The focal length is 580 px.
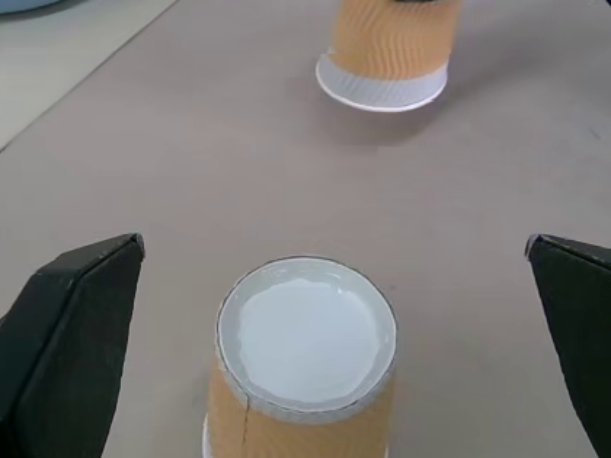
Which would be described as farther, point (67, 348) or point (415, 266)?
point (415, 266)

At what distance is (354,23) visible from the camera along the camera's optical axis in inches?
12.59

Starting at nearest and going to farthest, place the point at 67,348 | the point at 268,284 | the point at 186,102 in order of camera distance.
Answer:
the point at 67,348 → the point at 268,284 → the point at 186,102

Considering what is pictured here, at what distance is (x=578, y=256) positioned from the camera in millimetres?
90

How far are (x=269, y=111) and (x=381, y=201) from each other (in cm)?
9.8

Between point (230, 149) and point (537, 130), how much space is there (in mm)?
187

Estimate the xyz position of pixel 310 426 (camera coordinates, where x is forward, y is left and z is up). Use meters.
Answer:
(0.152, -0.001, -0.052)

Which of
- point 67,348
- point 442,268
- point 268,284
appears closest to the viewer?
point 67,348

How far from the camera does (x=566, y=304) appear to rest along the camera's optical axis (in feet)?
0.301

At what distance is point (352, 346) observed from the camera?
0.158 metres

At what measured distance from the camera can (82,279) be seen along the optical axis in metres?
0.075

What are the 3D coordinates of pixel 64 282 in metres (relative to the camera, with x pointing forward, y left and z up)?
(0.074, 0.031, -0.007)

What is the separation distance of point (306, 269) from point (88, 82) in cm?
26.5

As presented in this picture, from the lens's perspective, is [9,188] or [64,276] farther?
[9,188]

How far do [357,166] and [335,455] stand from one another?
19.0cm

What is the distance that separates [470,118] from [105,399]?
1.050ft

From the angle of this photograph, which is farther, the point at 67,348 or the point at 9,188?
the point at 9,188

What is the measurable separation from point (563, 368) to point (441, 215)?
0.213m

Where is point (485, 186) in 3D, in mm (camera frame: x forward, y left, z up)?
(318, -98, 23)

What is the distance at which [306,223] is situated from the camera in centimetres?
29.5

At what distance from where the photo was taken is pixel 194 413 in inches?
8.82

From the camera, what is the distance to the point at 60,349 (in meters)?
0.066

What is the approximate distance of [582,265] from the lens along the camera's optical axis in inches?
3.46
